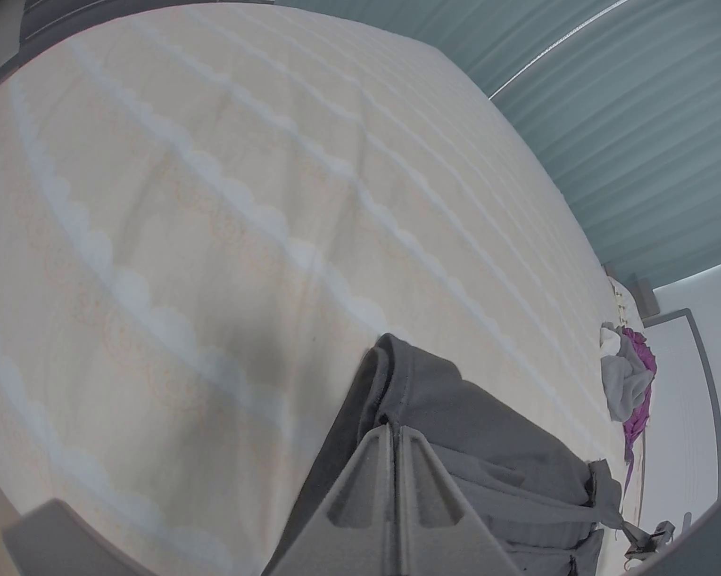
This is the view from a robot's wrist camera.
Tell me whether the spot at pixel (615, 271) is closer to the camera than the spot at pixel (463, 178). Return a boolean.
False
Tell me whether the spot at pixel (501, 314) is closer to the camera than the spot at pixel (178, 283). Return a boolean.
False
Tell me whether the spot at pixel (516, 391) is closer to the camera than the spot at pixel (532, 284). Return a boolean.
True
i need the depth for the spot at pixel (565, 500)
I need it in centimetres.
17.1 centimetres.
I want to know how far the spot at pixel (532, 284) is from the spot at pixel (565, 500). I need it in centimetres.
30.3 centimetres.
